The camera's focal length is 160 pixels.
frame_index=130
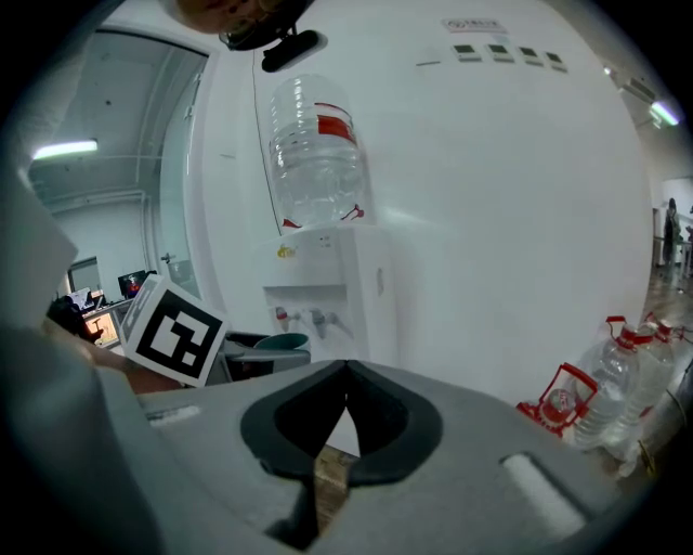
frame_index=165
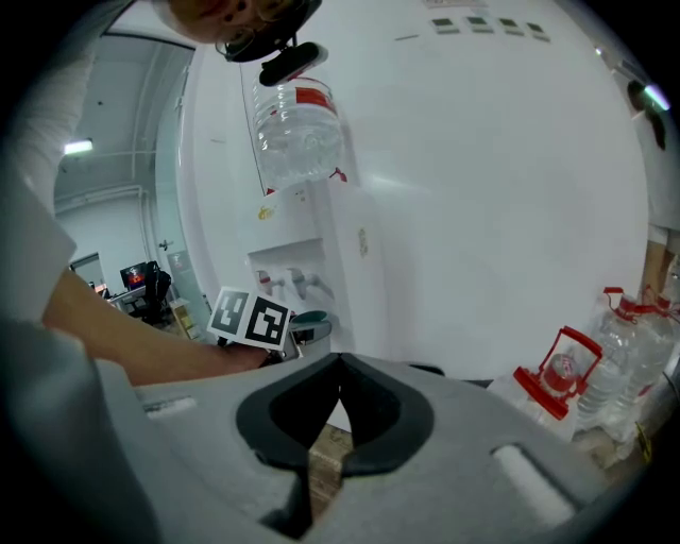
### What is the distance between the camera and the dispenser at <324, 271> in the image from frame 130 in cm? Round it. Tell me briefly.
Its depth is about 29 cm.

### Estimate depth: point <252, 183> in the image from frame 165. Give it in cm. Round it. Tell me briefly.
Looks like 67 cm.

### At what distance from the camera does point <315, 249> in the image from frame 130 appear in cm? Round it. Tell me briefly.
It's roughly 29 cm from the lens.

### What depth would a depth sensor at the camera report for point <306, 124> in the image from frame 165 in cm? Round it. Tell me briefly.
About 29 cm from the camera.

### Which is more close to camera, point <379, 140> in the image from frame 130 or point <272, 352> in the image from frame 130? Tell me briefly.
Point <272, 352> in the image from frame 130 is closer to the camera.

